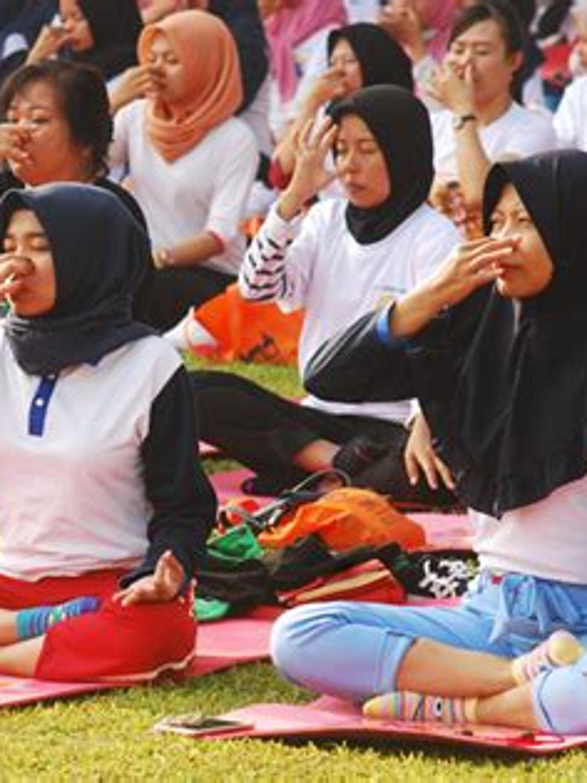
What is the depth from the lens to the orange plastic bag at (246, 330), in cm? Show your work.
Opposite edges: (192, 317), (302, 317)
True size parallel to the image plane ≈ 38.9 cm
Apparent size = 302 - 192 = 110 px
Focal length ≈ 4440 px
Depth = focal length · true size / apparent size = 4440 · 38.9 / 110 = 1570.1 cm
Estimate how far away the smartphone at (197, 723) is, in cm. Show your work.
Opposite edges: (154, 725), (252, 725)
True size parallel to the image plane ≈ 17.9 cm
Apparent size = 252 - 154 = 98 px
Depth = focal length · true size / apparent size = 4440 · 17.9 / 98 = 811.0 cm
